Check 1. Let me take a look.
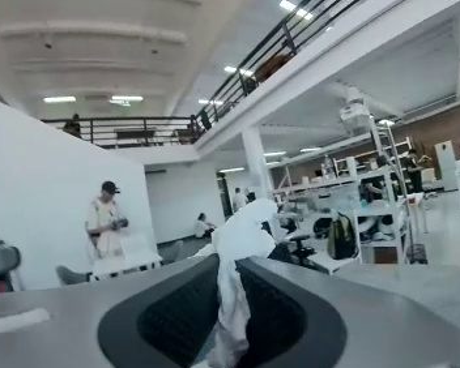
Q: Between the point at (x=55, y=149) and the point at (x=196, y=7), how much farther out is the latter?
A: approximately 1.49 metres
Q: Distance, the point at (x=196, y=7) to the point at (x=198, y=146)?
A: approximately 3.85 metres
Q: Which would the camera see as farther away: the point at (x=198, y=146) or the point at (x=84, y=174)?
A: the point at (x=198, y=146)
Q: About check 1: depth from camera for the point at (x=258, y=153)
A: approximately 3.32 metres
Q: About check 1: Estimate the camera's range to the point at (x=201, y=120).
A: approximately 5.56 metres
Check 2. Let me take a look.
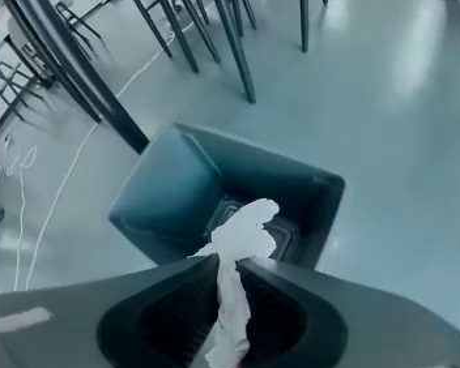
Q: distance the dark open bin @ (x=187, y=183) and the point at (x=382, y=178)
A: approximately 0.47 metres
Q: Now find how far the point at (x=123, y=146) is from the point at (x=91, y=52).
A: approximately 1.70 metres
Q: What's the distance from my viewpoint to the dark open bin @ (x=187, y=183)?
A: approximately 0.36 metres
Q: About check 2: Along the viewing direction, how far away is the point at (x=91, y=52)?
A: approximately 1.52 metres
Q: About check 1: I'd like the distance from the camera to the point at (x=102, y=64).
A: approximately 5.01 metres
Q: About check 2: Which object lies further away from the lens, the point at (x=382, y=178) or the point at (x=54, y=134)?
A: the point at (x=54, y=134)
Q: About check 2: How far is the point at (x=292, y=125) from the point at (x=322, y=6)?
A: approximately 0.82 metres
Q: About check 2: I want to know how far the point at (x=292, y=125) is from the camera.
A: approximately 0.56 metres
